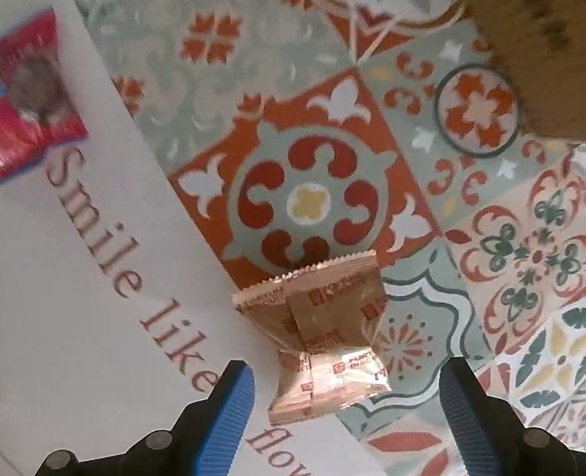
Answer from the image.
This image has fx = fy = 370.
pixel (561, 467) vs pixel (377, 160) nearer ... pixel (561, 467)
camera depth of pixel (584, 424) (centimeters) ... 22.4
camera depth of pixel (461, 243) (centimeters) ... 18.0
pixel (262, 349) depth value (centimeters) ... 18.7
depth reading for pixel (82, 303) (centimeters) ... 17.6
